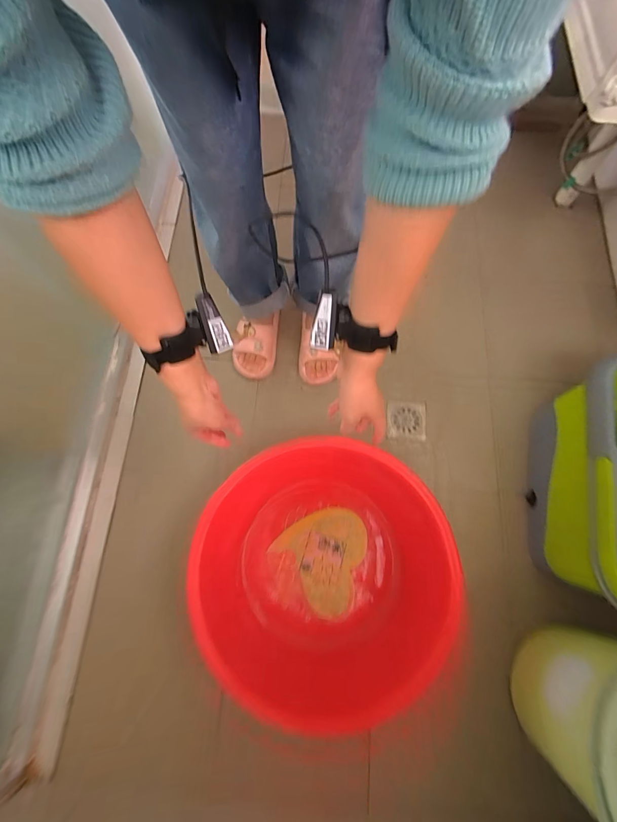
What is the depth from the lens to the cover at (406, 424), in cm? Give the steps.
Edges: (406, 401), (406, 439)
Actual span parallel to the image plane ≈ 9.5 cm
Apparent span = 439 - 401 = 38 px
Focal length ≈ 340 px
Distance = focal length * actual span / apparent span = 340 * 9.5 / 38 = 85.0 cm
